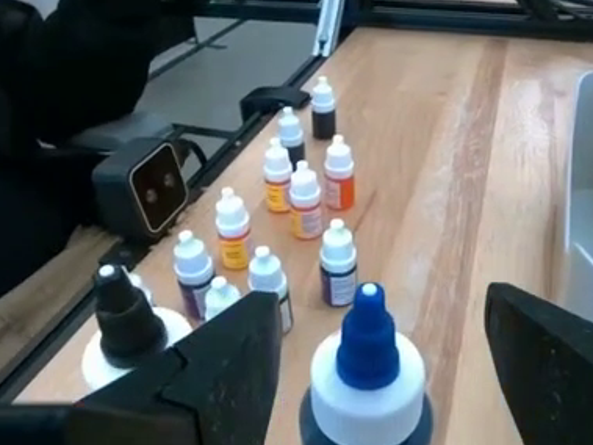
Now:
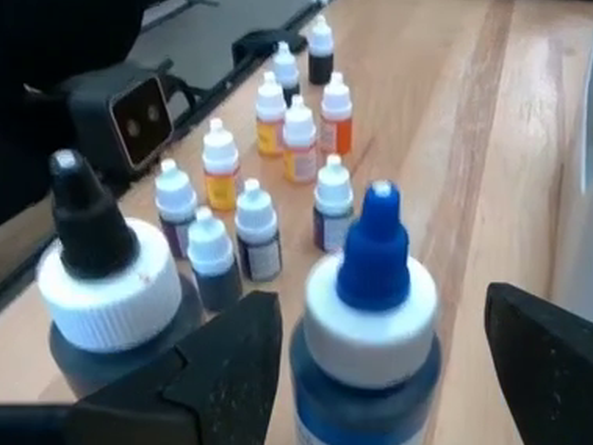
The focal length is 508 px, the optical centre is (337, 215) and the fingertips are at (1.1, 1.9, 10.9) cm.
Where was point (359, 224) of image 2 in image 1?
[353, 317]
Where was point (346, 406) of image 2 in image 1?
out of view
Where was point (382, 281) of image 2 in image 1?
[374, 364]
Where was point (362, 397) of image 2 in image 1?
out of view
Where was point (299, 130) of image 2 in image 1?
[305, 191]
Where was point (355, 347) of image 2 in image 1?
[355, 419]
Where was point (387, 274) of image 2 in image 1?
[378, 358]
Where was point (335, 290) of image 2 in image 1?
[335, 370]
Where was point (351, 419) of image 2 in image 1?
out of view
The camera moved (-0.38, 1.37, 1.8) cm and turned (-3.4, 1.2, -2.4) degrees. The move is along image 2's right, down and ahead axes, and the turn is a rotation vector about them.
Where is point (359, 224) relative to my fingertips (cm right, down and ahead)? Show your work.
Same point in image 1: (353, 317)
Lens distortion: small
Corrected for the turn = (353, 317) rotated by (3.4, -1.2, 2.4) degrees = (339, 286)
Parallax in y = 286 - 224 = 62 px
Pixels from centre = 286 - 215 = 71 px
Depth = (focal length * move down - pixels from centre * move ahead) / parallax = (508 * 1.37 - 71 * 1.8) / 62 = (695.96 - 127.8) / 62 = 568.16 / 62 = 9.2 cm
Right of the camera = (x - centre x) * depth / focal length = (359 - 337) * 9.2 / 508 = 0.4 cm
Down from the camera = (y - centre y) * depth / focal length = (224 - 215) * 9.2 / 508 = 0.2 cm
Offset = (right, down, depth) - fingertips = (0.4, 0.2, 9.2) - (1.1, 1.9, 10.9) = (-0.7, -1.7, -1.7) cm
Would closing now pinch that exact spot? no
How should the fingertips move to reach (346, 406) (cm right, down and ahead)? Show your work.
Same point in image 1: out of view, so can't triangulate
Depth ≈ 10.4 cm
Right of the camera = (x - centre x) * depth / focal length = (346 - 337) * 10.4 / 508 = 0.2 cm
Down from the camera = (y - centre y) * depth / focal length = (406 - 215) * 10.4 / 508 = 3.9 cm
Offset = (right, down, depth) - fingertips = (0.2, 3.9, 10.4) - (1.1, 1.9, 10.9) = (-0.9, 2.0, -0.5) cm
Would closing now pinch that exact spot? maybe
